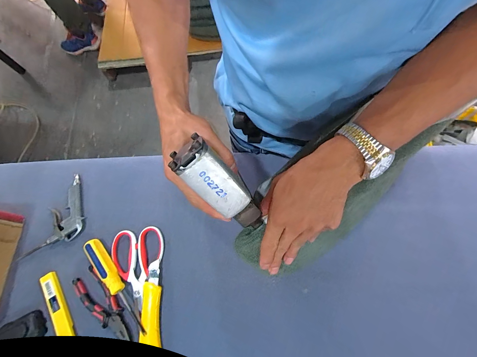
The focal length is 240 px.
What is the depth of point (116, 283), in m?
0.418
